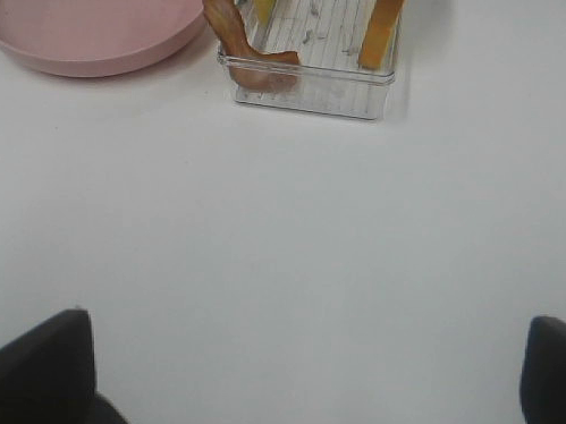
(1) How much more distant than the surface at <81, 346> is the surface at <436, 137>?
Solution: Approximately 31.8 cm
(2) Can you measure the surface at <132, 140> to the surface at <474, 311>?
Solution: Approximately 27.4 cm
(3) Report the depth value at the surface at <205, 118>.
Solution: Approximately 44.7 cm
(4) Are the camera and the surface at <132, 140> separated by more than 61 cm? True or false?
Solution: False
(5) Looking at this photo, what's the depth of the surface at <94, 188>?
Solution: Approximately 41.1 cm
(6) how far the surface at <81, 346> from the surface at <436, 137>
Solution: Approximately 36.4 cm
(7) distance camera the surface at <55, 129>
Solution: Approximately 44.3 cm
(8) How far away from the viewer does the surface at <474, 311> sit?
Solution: Approximately 35.1 cm
